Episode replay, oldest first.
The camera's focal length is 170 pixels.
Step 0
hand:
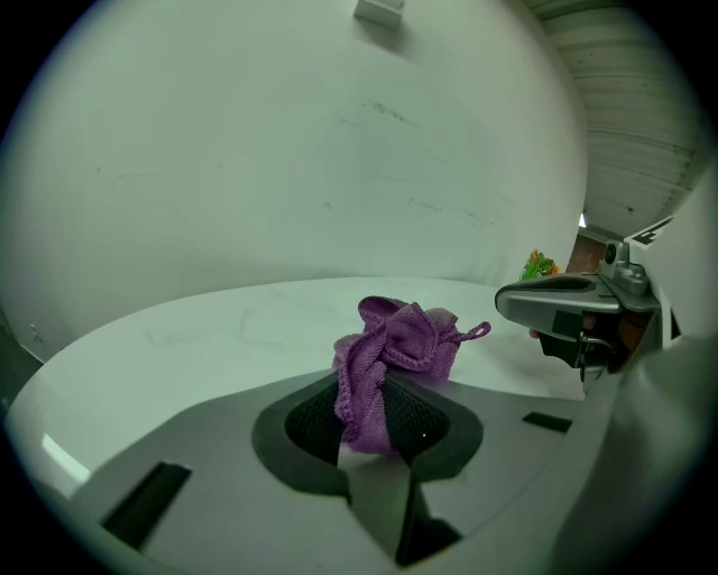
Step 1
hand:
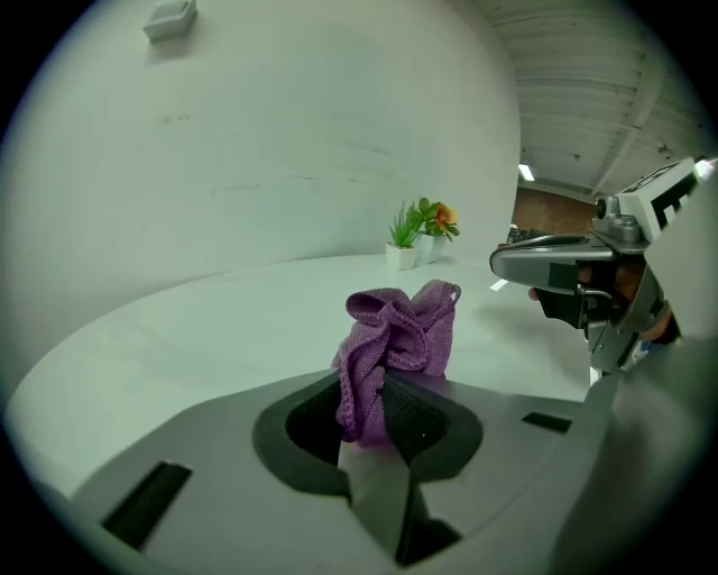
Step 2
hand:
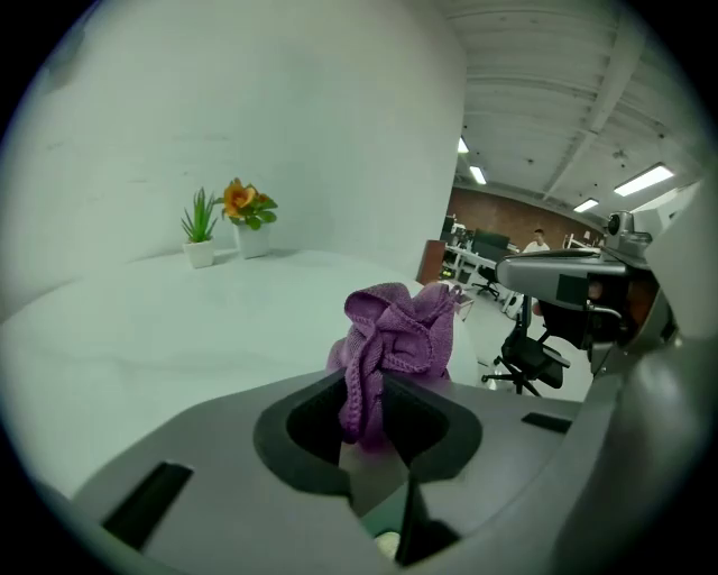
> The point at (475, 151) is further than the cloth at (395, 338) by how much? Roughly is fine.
The point at (475, 151) sits 2325 mm further back.
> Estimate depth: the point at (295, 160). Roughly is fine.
I'd estimate 406 mm.
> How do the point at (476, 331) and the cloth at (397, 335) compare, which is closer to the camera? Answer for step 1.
The cloth at (397, 335) is nearer the lens.
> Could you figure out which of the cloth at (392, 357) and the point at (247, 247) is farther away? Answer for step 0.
It's the point at (247, 247).
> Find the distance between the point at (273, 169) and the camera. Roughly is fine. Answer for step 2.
I'd estimate 378 mm.
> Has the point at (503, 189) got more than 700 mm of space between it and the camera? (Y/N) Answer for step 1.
Y
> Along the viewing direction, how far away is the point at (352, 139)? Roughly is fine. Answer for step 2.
Looks like 489 mm.
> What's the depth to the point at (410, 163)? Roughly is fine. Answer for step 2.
Close to 737 mm.
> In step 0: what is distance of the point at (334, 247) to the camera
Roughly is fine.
Somewhere near 297 mm.
